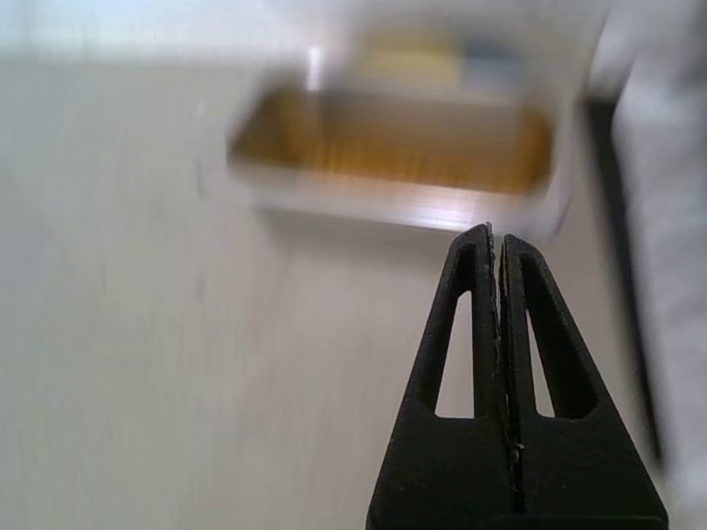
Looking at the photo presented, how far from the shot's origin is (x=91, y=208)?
525 millimetres

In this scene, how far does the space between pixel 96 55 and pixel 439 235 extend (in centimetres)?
52.1

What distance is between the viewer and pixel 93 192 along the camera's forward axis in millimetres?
537

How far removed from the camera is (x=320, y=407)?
0.377 metres

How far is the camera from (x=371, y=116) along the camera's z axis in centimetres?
46.1

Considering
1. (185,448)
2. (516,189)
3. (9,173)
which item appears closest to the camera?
(185,448)

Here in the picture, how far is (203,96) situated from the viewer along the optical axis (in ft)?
2.052

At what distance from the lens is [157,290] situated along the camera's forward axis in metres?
0.458

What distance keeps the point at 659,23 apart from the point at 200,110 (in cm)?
49.1

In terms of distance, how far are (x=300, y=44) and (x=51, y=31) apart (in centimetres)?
26.8

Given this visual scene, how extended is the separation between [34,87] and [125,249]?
29.4cm

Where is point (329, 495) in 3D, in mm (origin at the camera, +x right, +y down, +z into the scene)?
(-13, 138, 341)

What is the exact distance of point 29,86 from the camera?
66.7 centimetres

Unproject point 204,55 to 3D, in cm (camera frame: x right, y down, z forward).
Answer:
(-16.2, -23.2, 65.8)

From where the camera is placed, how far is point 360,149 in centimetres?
48.2

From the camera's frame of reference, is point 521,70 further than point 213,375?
Yes

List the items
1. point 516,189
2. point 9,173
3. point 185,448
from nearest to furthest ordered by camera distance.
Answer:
point 185,448
point 516,189
point 9,173

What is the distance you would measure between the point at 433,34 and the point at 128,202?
35.2 centimetres

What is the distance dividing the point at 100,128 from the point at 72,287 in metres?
0.203

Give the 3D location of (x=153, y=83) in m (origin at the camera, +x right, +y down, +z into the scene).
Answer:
(-0.213, -0.197, 0.651)

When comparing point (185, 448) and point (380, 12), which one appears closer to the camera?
point (185, 448)

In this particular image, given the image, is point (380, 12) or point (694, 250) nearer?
point (694, 250)

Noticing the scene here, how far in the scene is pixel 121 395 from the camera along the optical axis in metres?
0.402
